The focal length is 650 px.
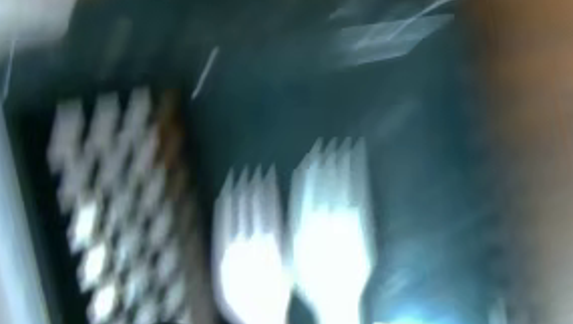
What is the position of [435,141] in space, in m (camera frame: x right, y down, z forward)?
(0.053, -0.007, 0.227)

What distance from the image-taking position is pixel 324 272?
9.68 inches

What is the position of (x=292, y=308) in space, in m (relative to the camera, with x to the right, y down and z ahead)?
(0.003, 0.056, 0.254)

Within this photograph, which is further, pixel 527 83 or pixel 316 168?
pixel 316 168

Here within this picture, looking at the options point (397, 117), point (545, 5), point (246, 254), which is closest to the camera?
point (545, 5)

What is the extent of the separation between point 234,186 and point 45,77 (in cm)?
8.3

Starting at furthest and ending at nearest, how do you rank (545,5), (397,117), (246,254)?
(246,254) > (397,117) > (545,5)

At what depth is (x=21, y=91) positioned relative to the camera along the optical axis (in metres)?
0.185

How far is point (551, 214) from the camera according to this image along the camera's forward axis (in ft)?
0.723

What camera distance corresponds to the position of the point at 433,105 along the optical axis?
0.739 ft

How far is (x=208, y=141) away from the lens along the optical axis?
0.836ft

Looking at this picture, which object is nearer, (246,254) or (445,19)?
(445,19)

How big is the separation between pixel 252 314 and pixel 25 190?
4.07 inches

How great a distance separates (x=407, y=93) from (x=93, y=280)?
0.379ft

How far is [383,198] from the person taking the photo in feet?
0.776

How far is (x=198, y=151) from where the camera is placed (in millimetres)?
255

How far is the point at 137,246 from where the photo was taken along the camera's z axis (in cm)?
22.1

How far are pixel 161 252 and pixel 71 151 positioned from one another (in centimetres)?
5.0

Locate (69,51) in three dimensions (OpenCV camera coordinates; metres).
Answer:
(-0.059, -0.031, 0.196)

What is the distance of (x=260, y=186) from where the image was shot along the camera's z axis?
0.821 feet

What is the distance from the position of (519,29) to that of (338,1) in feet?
0.212

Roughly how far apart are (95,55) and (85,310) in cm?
7.4
